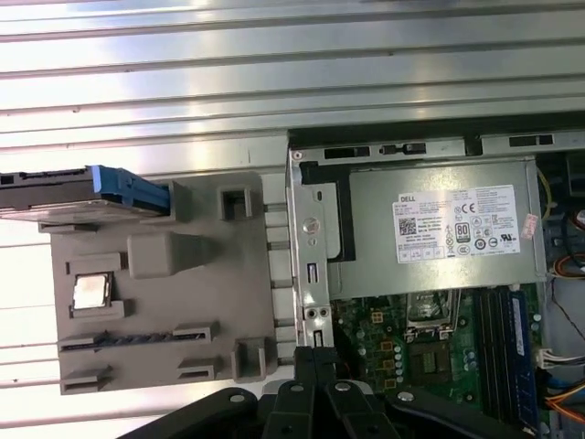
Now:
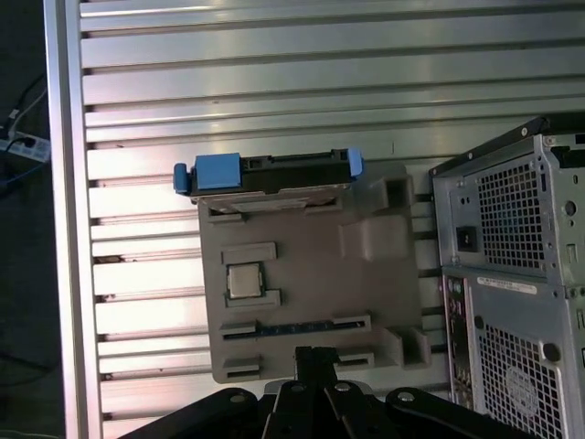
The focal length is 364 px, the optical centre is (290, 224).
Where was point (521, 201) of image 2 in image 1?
hidden
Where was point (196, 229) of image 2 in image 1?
[49, 239]
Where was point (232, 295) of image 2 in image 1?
[77, 306]
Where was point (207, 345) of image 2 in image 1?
[56, 356]
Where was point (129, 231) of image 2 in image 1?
out of view
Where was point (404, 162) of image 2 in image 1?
[260, 171]
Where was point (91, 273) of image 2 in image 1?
out of view
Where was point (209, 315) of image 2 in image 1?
[58, 326]
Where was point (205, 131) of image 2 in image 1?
[60, 141]
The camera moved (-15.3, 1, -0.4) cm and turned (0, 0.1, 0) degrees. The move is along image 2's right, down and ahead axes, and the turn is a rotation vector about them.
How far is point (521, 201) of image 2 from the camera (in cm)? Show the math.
In image 1: hidden, so can't triangulate
Estimated depth ~ 25.9 cm
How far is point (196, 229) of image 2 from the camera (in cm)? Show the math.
In image 1: (49, 239)
Lens distortion: small
With the camera's turn undone = (49, 239) rotated by (0, -0.1, 0) degrees = (48, 239)
Disparity in x = 48 - 196 = -148 px
Pixels from centre = 48 - 290 = -242 px
Depth = (focal length * move right - pixels from centre * move ahead) / disparity = (364 * (-15.3) - (-242) * (-0.4)) / (-148) = (-5569.2 - 96.8) / (-148) = -5666 / (-148) = 38.3 cm
